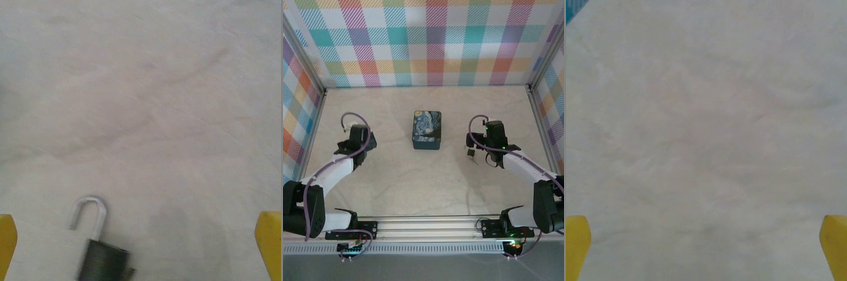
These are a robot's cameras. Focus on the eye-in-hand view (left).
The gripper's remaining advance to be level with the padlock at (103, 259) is 4 cm.
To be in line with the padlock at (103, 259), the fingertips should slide 2 cm left.
